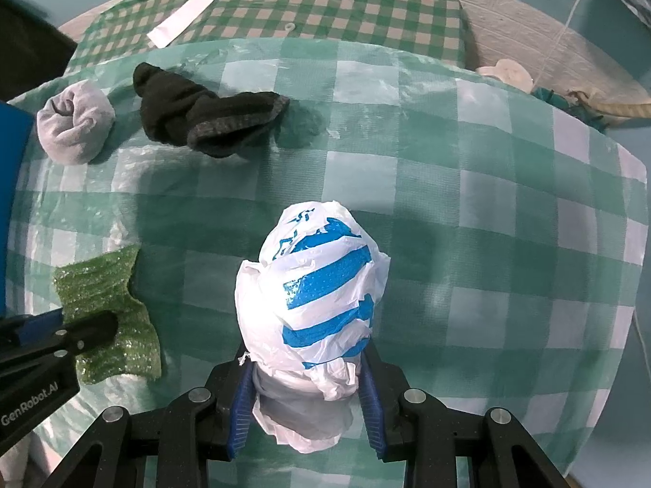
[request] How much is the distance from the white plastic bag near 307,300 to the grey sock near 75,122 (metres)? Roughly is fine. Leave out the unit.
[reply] 0.18
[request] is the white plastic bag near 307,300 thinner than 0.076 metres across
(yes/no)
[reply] Yes.
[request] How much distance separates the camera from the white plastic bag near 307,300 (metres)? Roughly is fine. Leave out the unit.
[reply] 0.08
